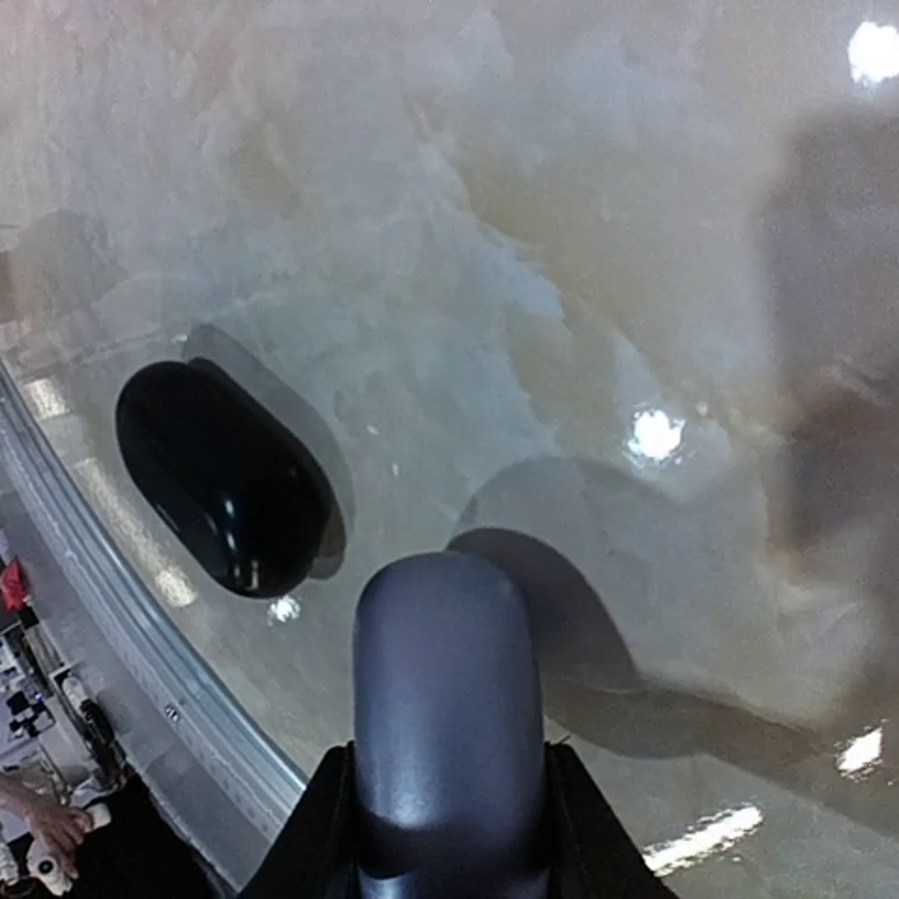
> Toward the grey case at <446, 686> in the image: is the black case at <227, 478> moved up or down?
down
> Please indicate whether the robot's gripper is to the left or right of the black case at <227, 478> in the image.
right
> Which direction, right or left, gets the grey case at <446, 686> over to the black case at <227, 478>?
left
> Looking at this image, if the gripper moves 10 centimetres forward, will the fingertips stop short of the black case at <227, 478>? Write 1 for yes and 0 for no.
0
> depth check: moving the black case at <227, 478> to the grey case at <446, 686>, does it go closer to the camera or farther from it?
closer
